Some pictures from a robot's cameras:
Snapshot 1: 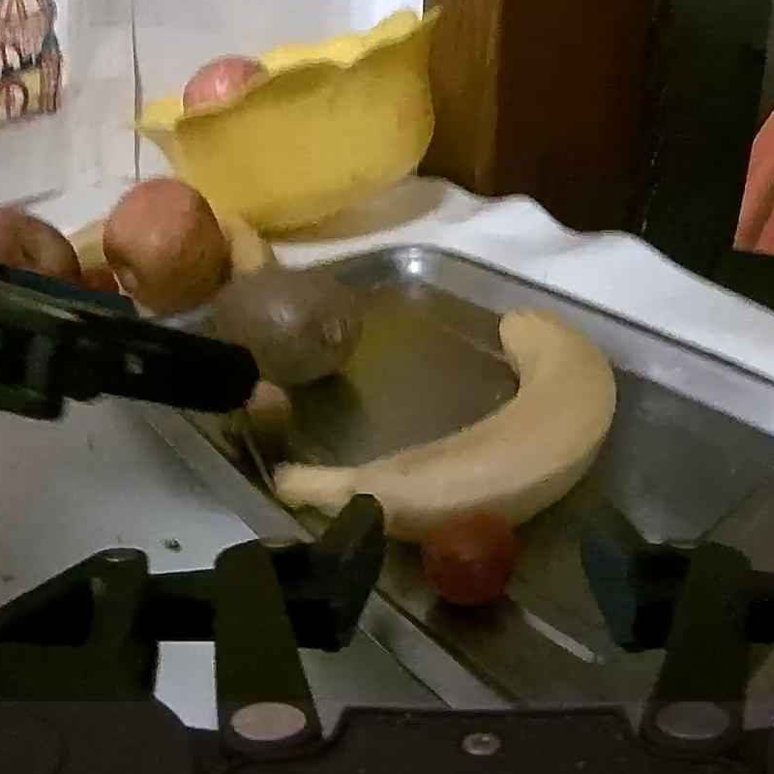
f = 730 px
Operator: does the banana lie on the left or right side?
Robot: Right
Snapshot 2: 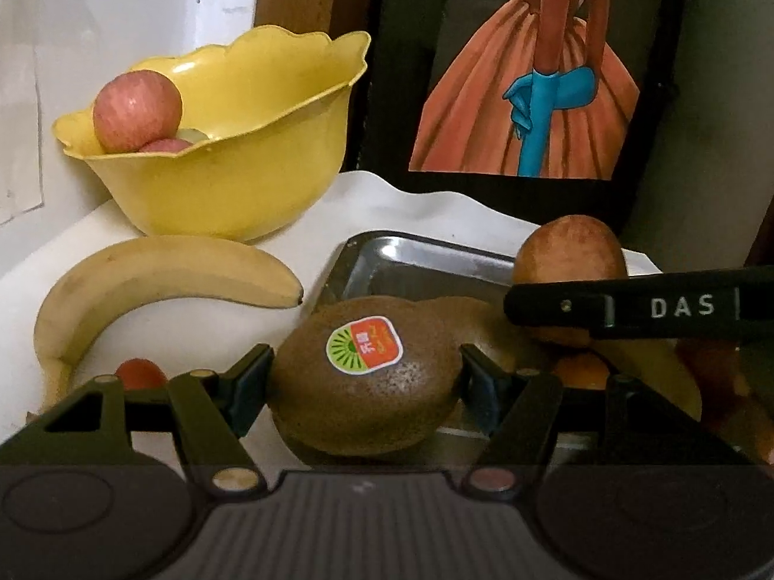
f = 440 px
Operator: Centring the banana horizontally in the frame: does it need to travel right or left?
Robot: Right
